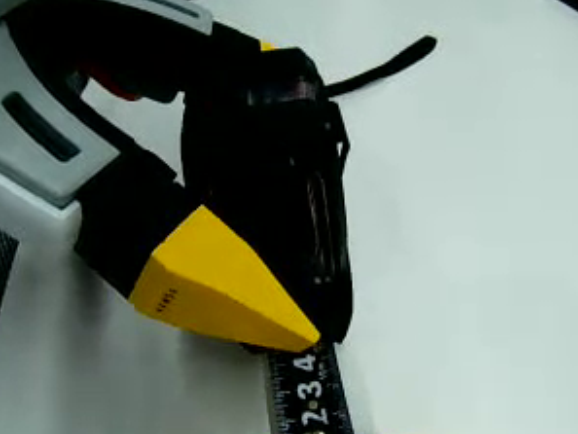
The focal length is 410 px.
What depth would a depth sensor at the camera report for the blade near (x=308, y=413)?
10.7 centimeters, roughly.

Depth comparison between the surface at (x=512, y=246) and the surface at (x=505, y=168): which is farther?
The surface at (x=505, y=168) is further away.

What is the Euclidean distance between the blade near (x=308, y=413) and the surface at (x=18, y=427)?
Close to 14.1 centimeters.

